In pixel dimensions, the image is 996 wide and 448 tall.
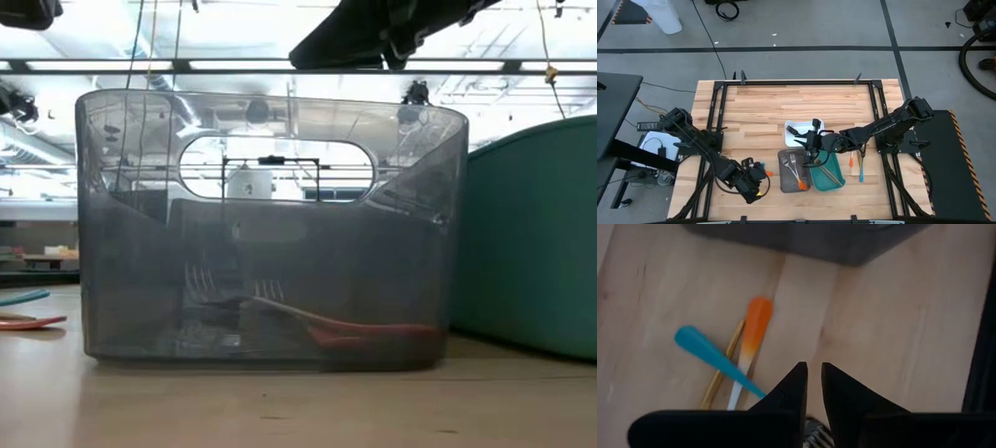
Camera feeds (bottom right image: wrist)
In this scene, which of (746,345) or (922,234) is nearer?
(746,345)

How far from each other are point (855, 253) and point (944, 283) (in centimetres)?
10.7

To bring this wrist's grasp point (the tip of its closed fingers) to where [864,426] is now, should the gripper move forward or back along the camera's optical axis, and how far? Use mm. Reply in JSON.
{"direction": "back", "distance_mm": 55}

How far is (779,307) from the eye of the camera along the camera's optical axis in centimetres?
17.2

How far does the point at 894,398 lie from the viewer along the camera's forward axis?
0.183 metres

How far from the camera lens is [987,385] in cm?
19.4

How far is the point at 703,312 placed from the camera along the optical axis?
0.163 m

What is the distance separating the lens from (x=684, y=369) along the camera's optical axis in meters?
0.159

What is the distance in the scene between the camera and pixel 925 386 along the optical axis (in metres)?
0.188

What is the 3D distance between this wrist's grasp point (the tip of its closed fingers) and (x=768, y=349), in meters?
0.069

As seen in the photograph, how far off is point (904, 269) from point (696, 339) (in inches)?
7.57

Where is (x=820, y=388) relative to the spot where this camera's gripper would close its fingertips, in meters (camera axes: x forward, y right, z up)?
(0.064, 0.009, -0.024)

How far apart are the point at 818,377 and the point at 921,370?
3.92 inches

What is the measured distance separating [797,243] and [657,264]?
0.113 metres

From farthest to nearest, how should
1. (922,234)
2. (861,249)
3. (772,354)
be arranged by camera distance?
(922,234) → (772,354) → (861,249)

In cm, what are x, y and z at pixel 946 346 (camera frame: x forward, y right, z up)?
(19.2, 14.4, -0.8)

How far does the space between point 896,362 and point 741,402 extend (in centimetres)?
14.1

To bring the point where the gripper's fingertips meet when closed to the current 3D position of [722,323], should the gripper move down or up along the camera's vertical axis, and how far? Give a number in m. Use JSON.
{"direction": "up", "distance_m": 0.031}

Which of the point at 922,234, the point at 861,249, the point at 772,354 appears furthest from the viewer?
the point at 922,234

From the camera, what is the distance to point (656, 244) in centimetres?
16.0

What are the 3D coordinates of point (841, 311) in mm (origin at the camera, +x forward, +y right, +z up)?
(179, 38, 24)

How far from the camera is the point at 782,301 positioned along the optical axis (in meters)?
0.172

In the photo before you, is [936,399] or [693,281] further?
[936,399]

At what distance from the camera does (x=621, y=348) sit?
15.3 centimetres

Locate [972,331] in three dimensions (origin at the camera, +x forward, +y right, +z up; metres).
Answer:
(0.197, 0.172, 0.007)

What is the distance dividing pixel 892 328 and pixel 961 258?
4.06 inches

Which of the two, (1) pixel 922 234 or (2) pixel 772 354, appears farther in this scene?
(1) pixel 922 234
